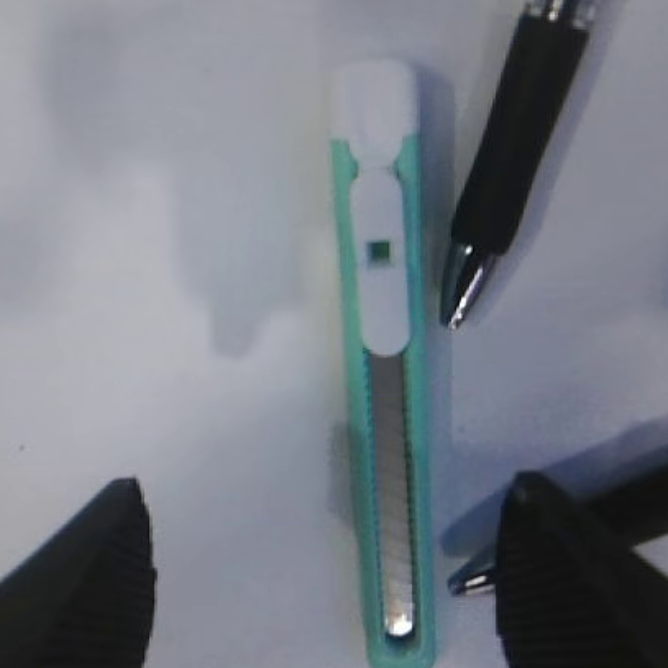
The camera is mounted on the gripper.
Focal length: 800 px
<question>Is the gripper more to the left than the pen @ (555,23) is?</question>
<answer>yes</answer>
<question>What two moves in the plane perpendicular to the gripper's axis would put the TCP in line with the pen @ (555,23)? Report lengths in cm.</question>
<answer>3.9 centimeters right, 6.4 centimeters up</answer>
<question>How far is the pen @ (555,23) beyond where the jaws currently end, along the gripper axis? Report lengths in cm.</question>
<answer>4.0 centimeters</answer>
